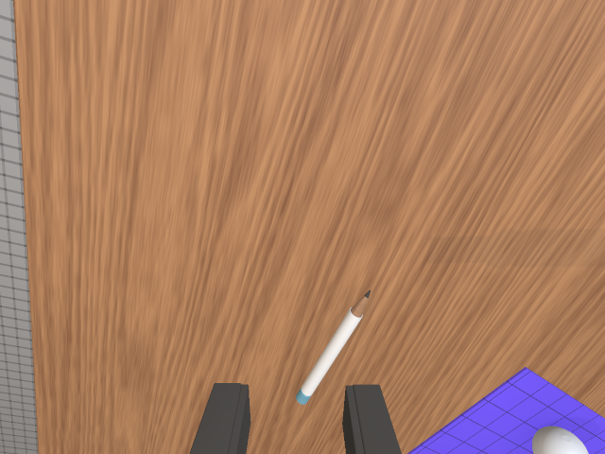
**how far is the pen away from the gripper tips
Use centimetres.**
approx. 11.8 cm

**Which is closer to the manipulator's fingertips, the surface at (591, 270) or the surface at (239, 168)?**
the surface at (239, 168)

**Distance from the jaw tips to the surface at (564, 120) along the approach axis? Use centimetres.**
approx. 10.0 cm

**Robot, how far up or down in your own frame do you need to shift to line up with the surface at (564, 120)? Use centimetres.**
up by 7.2 cm

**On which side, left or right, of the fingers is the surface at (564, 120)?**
right

